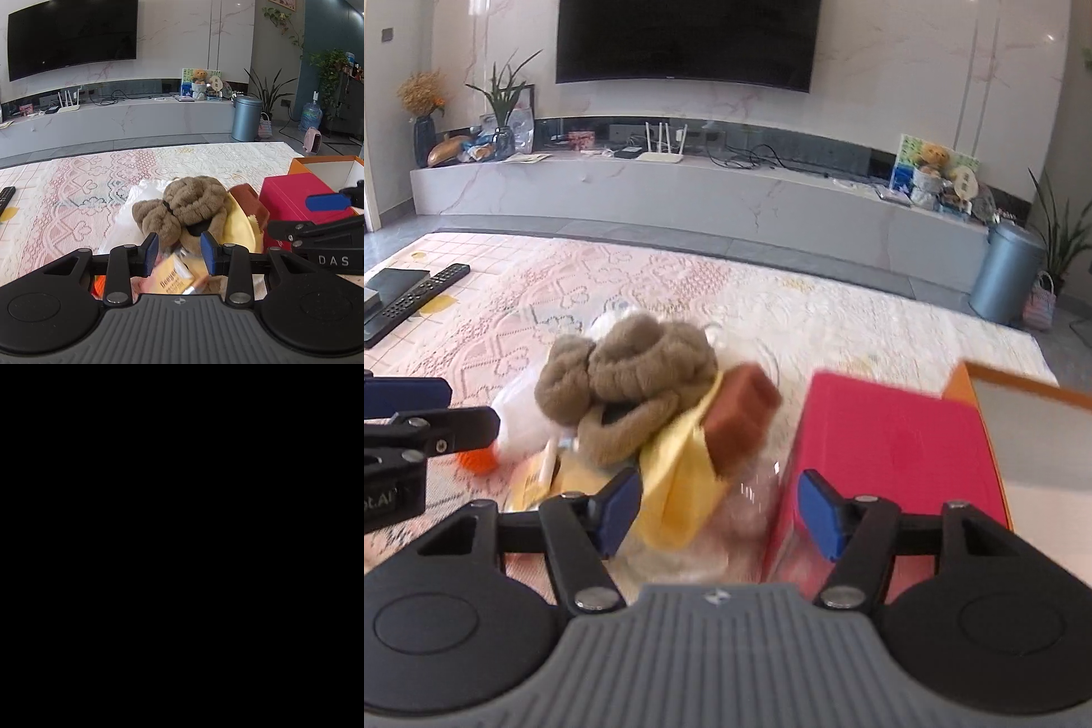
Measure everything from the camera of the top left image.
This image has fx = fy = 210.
- the red box at pixel column 296, row 201 depth (from camera): 25 centimetres
- the brown plush at pixel column 193, row 209 depth estimate: 25 centimetres
- the yellow cloth at pixel column 240, row 230 distance to camera: 24 centimetres
- range the red box at pixel column 296, row 201 to the yellow cloth at pixel column 240, row 230: 9 centimetres
- estimated depth of the spot at column 31, row 138: 142 centimetres
- lens-to-spot at column 177, row 152 distance: 61 centimetres
- the spot at column 133, row 169 depth from viewpoint: 51 centimetres
- distance from camera to the spot at column 134, row 42: 140 centimetres
